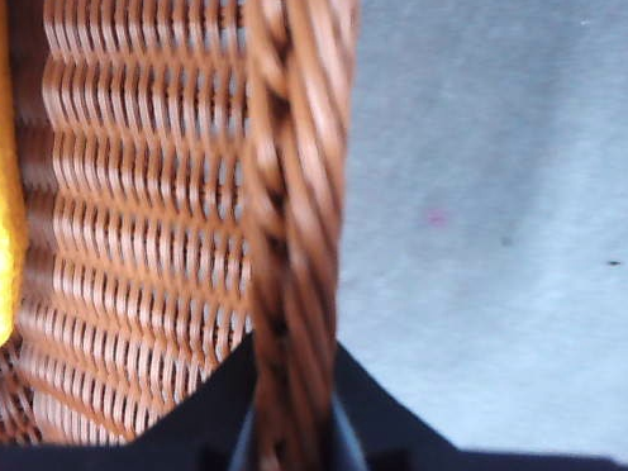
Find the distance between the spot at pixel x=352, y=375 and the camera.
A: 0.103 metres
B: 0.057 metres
A
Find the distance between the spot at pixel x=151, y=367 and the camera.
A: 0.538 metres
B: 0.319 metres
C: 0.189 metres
C
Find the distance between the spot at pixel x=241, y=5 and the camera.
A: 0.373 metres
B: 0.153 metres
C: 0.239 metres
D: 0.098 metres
B
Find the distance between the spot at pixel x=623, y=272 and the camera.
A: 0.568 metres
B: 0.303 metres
B
